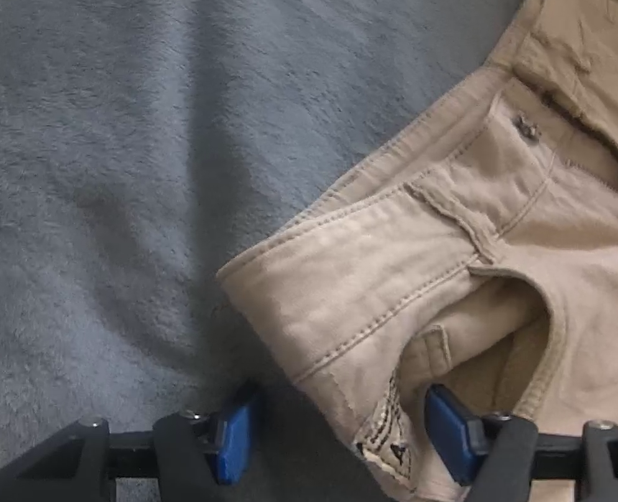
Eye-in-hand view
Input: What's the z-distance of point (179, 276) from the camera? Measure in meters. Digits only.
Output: 0.146
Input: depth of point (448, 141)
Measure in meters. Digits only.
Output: 0.186
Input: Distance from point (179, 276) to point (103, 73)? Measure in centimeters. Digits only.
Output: 9.4
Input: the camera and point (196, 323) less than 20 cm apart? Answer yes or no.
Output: Yes.
